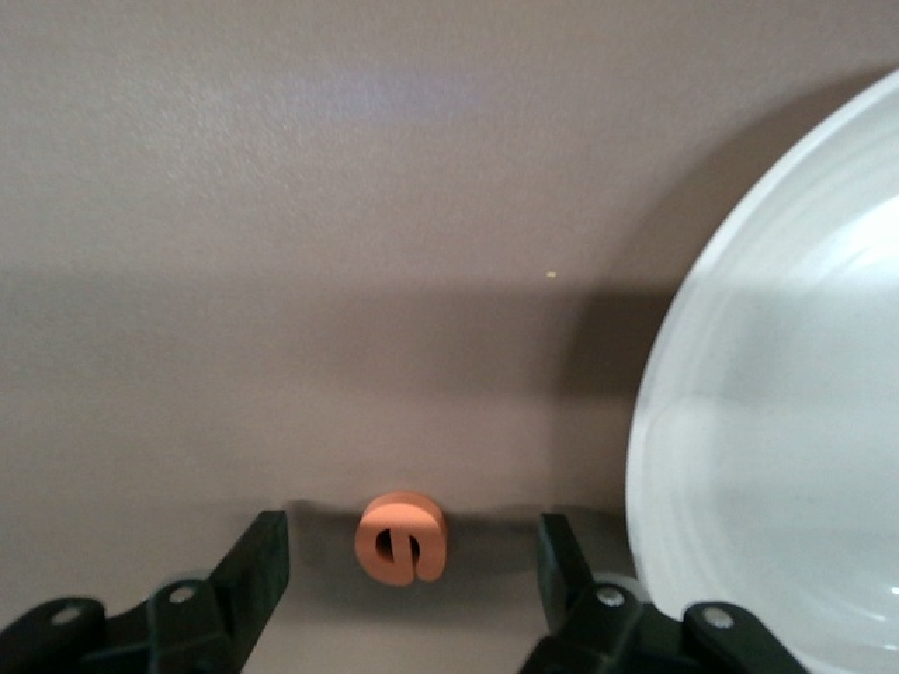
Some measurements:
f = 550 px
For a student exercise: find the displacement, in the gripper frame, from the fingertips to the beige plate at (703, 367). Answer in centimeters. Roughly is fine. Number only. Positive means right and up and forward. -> [8, 5, -2]
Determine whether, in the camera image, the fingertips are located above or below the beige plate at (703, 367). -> below
